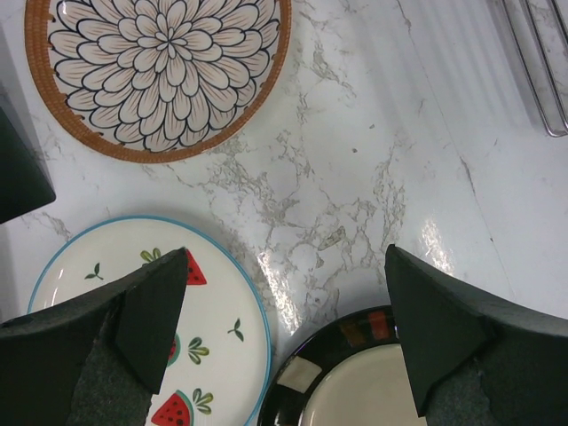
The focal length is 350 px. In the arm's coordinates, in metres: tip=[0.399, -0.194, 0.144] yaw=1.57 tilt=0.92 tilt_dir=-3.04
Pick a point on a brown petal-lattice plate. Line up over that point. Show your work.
Brown petal-lattice plate: pixel (151, 80)
Going straight down, the gripper lands at: (307, 243)
Offset right in the picture ≈ -0.124 m
Offset up in the picture ≈ 0.132 m
Picture right, in the arm's axes = (cos(yaw), sin(yaw)) = (cos(1.57), sin(1.57)) = (0.001, 1.000)
Picture up, in the arm's axes = (-sin(yaw), cos(yaw)) = (-1.000, 0.001)
Move = offset right * picture right + offset up * picture up = -0.124 * (0.001, 1.000) + 0.132 * (-1.000, 0.001) = (-0.132, -0.124) m
New position = tip + move = (0.399, -0.194) + (-0.132, -0.124) = (0.267, -0.318) m
Distance to move = sqrt((-0.132)^2 + (-0.124)^2) = 0.181 m
Already lined up (within 0.02 m)? 0.181 >= 0.02, so no
